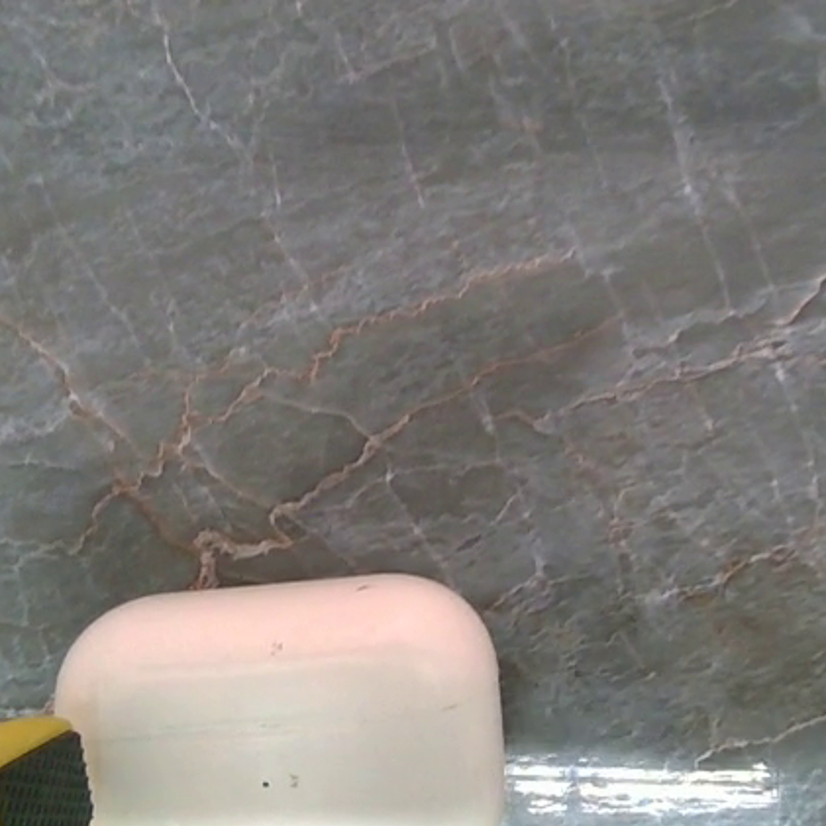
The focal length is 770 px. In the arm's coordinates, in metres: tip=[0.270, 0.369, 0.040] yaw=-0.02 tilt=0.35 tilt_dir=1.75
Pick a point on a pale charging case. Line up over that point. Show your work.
Pale charging case: at (295, 740)
Where the gripper would land: (462, 736)
Gap right in the picture ~ -0.021 m
Gap up in the picture ~ 0.000 m
Picture right, in the arm's axes = (cos(yaw), sin(yaw)) = (cos(-0.02), sin(-0.02)) = (1.000, -0.020)
Picture up, in the arm's axes = (-sin(yaw), cos(yaw)) = (0.020, 1.000)
Move = gap right * picture right + gap up * picture up = -0.021 * (1.000, -0.020) + 0.000 * (0.020, 1.000) = (-0.021, 0.000) m
Target = tip + move = (0.270, 0.369) + (-0.021, 0.000) = (0.249, 0.369) m
Length of the move = sqrt((-0.021)**2 + 0.000**2) = 0.021 m
Lined up already (within 0.02 m)? 0.021 >= 0.02, so no
